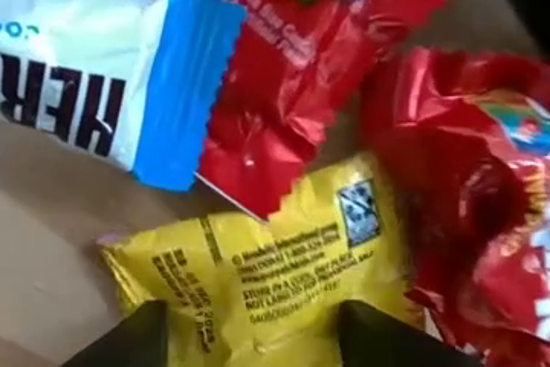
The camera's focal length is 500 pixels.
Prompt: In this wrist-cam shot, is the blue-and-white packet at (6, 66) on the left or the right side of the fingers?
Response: Left

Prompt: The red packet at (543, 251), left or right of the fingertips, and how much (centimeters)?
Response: Right: 5.0 cm

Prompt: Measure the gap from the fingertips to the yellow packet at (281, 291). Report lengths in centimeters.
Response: 1.6 cm

